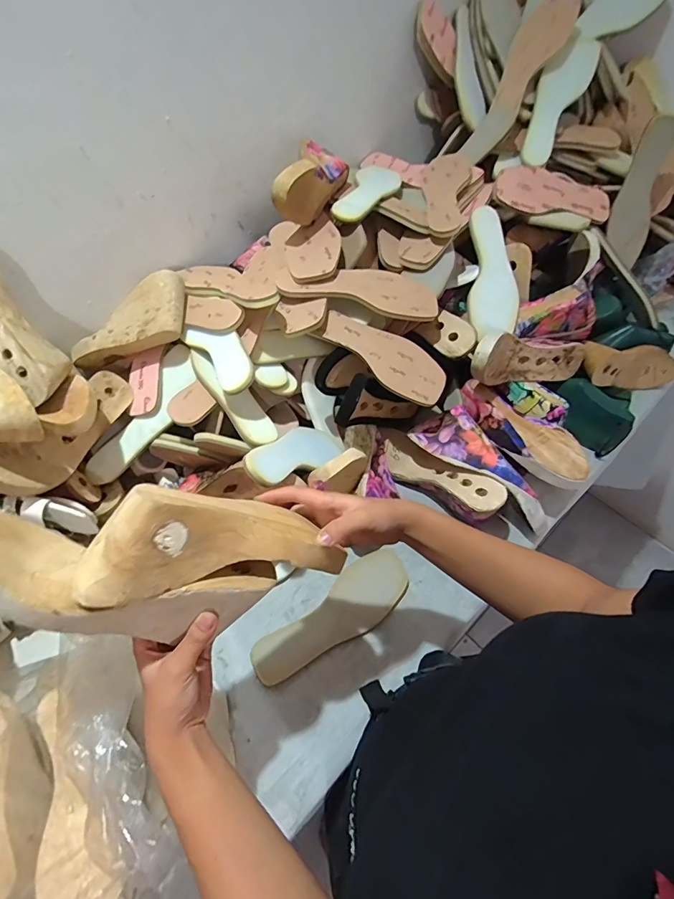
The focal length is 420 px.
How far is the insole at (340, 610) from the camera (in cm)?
57.8
